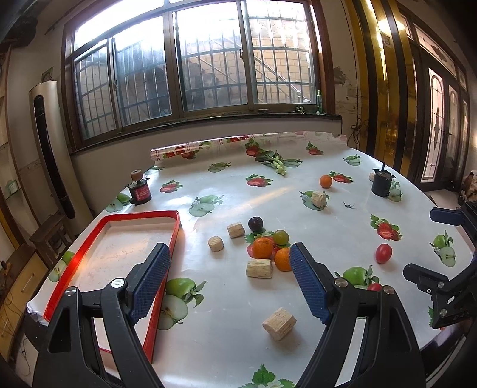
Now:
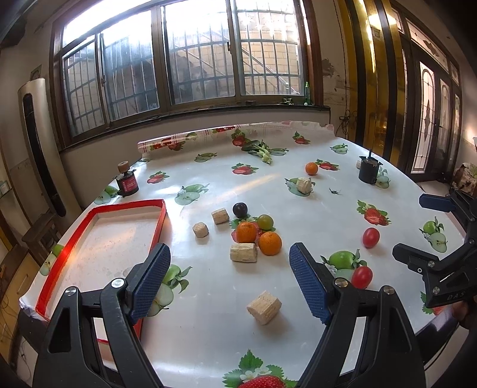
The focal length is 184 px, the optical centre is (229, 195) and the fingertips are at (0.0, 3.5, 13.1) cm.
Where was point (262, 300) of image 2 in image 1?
[278, 317]
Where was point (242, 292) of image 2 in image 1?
[257, 308]
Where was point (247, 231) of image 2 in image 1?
[264, 247]
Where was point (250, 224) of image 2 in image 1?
[267, 240]
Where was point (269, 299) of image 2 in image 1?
[285, 316]
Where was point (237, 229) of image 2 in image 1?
[254, 244]
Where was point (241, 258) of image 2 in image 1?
[257, 274]
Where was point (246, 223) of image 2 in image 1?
[263, 239]
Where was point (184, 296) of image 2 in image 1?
[198, 311]
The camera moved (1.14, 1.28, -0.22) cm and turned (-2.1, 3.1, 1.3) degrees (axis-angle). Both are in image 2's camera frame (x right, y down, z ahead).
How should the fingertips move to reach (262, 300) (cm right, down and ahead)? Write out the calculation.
Match in image 1: (278, 317)
Lens distortion: too large to triangulate
Depth ≈ 17.4 cm
Right of the camera ≈ 3.6 cm
Down from the camera ≈ 11.3 cm
From the fingertips = (right, down, depth) − fingertips = (3.6, 11.3, 17.4) − (0.0, 3.5, 13.1) = (3.6, 7.8, 4.3) cm
Would closing now pinch that exact spot? no
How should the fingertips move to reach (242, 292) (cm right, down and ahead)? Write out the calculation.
Match in image 1: (257, 308)
Lens distortion: too large to triangulate
Depth ≈ 21.1 cm
Right of the camera ≈ 1.7 cm
Down from the camera ≈ 12.3 cm
From the fingertips = (right, down, depth) − fingertips = (1.7, 12.3, 21.1) − (0.0, 3.5, 13.1) = (1.7, 8.8, 8.0) cm
Would closing now pinch that exact spot? no
